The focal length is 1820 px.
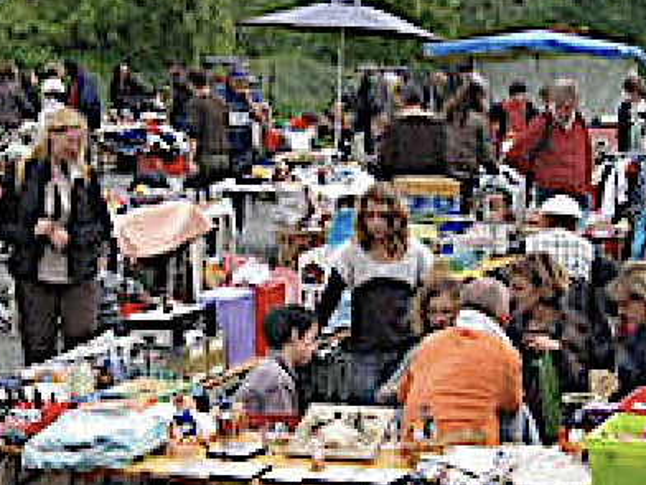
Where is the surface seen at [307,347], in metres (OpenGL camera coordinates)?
(-0.06, -0.41, -7.15)

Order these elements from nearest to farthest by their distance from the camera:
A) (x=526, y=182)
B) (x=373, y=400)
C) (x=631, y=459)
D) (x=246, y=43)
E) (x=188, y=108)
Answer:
(x=631, y=459) < (x=373, y=400) < (x=526, y=182) < (x=188, y=108) < (x=246, y=43)

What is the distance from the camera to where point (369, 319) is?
7.34m

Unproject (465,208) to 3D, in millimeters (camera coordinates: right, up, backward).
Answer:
(950, 226, -12192)

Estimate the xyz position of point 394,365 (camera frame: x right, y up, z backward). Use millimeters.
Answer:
(286, -491, -7292)

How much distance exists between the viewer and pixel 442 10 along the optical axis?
38.5 metres

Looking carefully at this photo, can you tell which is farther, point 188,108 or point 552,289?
point 188,108

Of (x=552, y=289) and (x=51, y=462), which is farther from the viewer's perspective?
(x=552, y=289)

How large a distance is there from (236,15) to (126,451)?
92.5ft

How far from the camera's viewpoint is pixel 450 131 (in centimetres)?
1220

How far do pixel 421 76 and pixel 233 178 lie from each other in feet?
40.1

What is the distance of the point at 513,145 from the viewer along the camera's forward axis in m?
13.1

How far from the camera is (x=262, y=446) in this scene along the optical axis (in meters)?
6.03

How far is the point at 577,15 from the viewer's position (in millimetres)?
42963

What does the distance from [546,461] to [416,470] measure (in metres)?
0.40

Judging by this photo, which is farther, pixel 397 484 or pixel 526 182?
pixel 526 182

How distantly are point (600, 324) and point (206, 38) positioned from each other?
1966 centimetres

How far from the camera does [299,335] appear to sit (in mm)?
7221

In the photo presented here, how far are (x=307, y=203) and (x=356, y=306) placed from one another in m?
6.74

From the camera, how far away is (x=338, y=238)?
11.7 metres

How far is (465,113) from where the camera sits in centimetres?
1506

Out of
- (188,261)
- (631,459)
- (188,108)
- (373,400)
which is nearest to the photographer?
(631,459)

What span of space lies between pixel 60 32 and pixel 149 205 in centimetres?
1630
